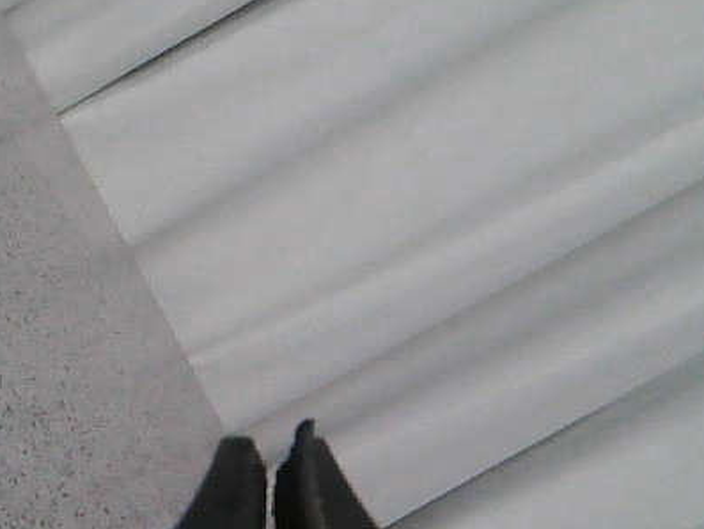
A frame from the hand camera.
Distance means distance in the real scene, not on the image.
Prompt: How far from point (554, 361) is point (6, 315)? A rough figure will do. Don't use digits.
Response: forty-three centimetres

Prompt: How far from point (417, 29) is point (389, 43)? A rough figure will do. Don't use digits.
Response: two centimetres

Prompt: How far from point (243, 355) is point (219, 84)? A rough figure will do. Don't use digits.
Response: twenty centimetres

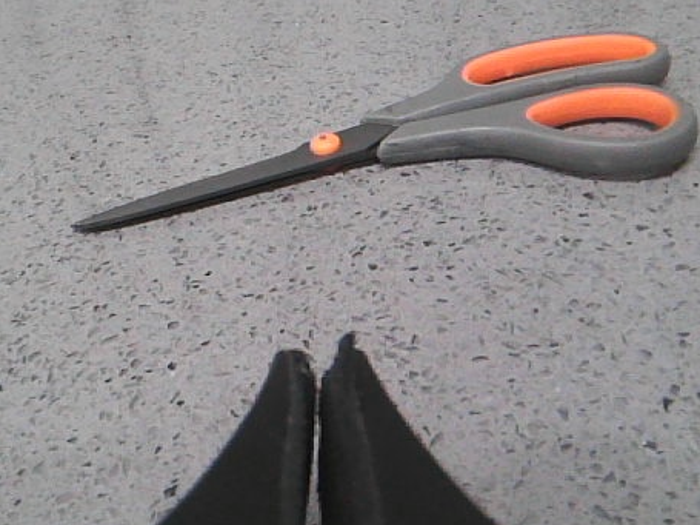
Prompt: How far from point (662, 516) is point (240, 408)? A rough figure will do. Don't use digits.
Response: nine centimetres

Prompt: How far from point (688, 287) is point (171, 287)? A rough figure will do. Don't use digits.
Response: thirteen centimetres

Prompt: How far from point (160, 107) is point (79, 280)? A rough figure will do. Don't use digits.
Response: ten centimetres

